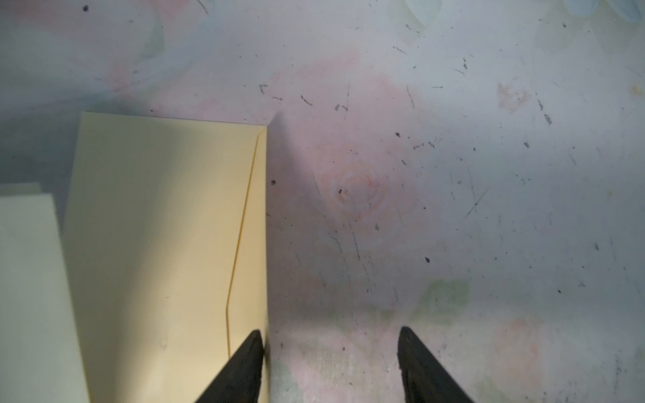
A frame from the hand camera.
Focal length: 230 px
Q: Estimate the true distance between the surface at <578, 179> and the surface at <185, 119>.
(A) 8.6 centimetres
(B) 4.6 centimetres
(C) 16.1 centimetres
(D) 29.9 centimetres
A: D
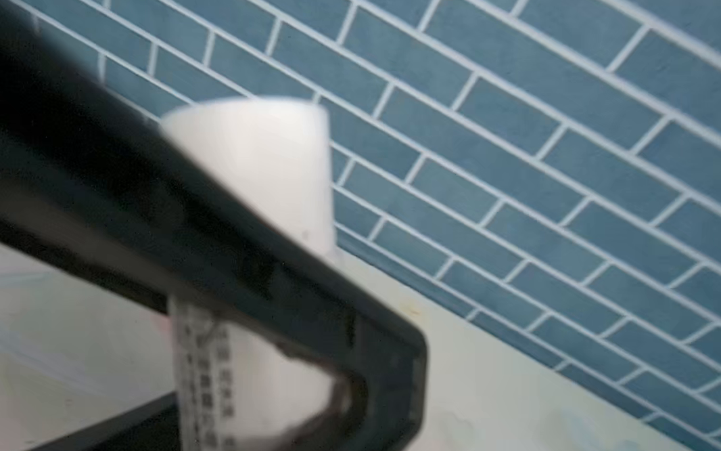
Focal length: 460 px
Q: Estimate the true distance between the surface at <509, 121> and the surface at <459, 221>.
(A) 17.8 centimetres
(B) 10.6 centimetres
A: B
